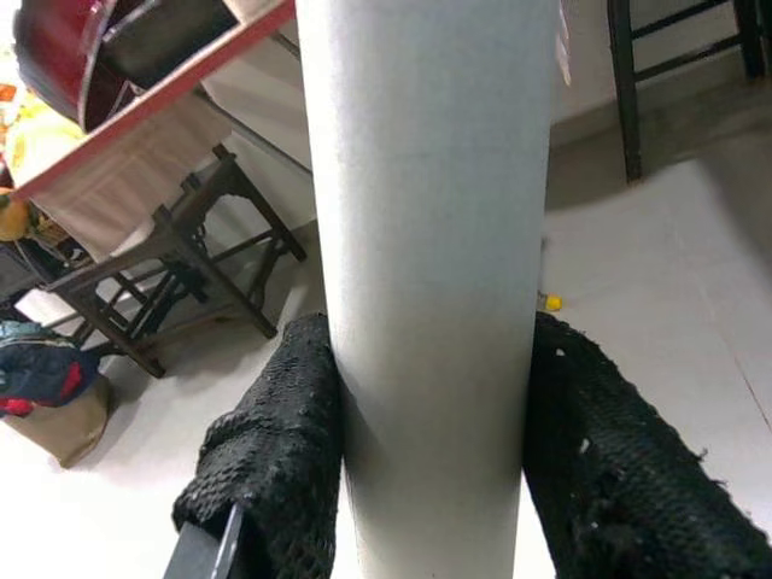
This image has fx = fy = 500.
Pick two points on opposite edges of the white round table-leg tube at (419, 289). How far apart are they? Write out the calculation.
Physical size ≈ 3.1 cm
Opposite edges: (326, 289), (536, 289)
Size in pixels = 536 − 326 = 210 px
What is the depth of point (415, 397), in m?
0.070
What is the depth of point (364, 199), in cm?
6.3
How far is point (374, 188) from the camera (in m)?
0.062
